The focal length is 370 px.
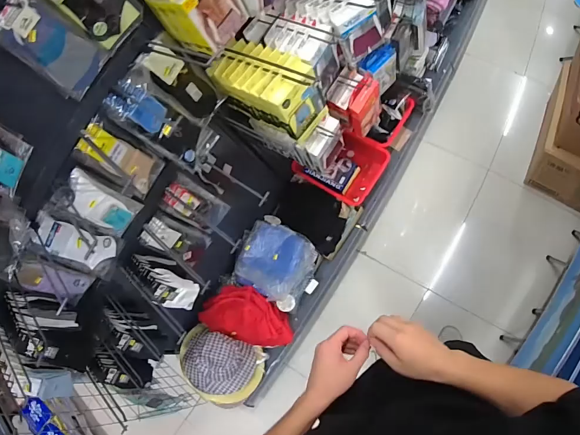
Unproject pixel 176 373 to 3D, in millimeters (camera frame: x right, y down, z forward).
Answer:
(-457, 636, 1324)

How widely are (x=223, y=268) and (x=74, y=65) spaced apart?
1024 millimetres

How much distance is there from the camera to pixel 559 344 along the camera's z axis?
0.72m

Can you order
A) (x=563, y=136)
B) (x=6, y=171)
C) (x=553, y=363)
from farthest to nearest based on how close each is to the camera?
(x=563, y=136), (x=553, y=363), (x=6, y=171)

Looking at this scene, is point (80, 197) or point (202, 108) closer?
point (80, 197)

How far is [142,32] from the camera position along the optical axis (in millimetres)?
688

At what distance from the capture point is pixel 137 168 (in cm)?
81.0

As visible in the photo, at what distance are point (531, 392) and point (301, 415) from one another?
1.020 ft

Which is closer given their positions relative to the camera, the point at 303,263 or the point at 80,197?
the point at 80,197

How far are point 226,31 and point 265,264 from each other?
853 millimetres

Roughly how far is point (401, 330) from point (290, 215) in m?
1.00

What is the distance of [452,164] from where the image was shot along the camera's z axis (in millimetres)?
2357

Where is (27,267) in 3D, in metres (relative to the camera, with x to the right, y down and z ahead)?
(-0.617, 0.131, 0.688)

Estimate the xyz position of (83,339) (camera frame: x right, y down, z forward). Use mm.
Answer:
(-574, 351, 857)

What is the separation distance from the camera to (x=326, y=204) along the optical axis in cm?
147.2

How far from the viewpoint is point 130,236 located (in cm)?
94.4

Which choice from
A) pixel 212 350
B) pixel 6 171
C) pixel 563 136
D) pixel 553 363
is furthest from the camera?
pixel 212 350

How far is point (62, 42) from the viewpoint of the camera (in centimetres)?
51.1

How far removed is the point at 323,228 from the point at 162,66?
2.890 ft

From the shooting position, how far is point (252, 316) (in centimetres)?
132.3

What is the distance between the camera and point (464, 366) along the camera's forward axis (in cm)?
42.6

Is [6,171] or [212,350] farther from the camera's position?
[212,350]

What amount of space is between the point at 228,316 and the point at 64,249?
73.7 centimetres
